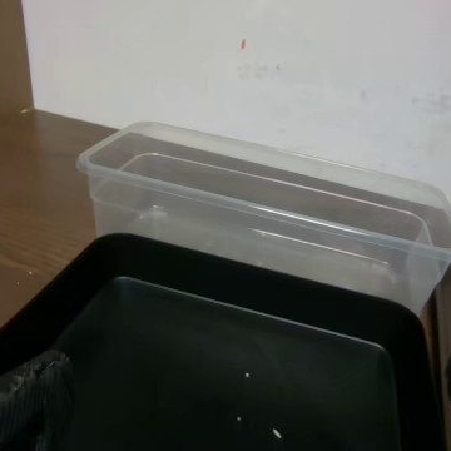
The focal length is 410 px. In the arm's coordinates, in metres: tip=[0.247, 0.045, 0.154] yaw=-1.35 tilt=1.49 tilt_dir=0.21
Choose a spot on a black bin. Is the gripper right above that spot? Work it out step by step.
Black bin: at (229, 338)
Spot straight below the gripper: below the image
Error right in the image ≈ 0.006 m
Error up in the image ≈ 0.168 m
Image right, in the arm's axes = (cos(yaw), sin(yaw)) = (cos(-1.35), sin(-1.35)) = (0.219, -0.976)
Image up, in the arm's axes = (-sin(yaw), cos(yaw)) = (0.976, 0.219)
Move = error right · image right + error up · image up = 0.006 · (0.219, -0.976) + 0.168 · (0.976, 0.219) = (0.165, 0.031) m
Target = tip + move = (0.247, 0.045) + (0.165, 0.031) = (0.412, 0.076) m
Length of the move = √(0.165² + 0.031²) = 0.168 m
Lined up (within 0.02 m)? 0.168 ≥ 0.02, so no
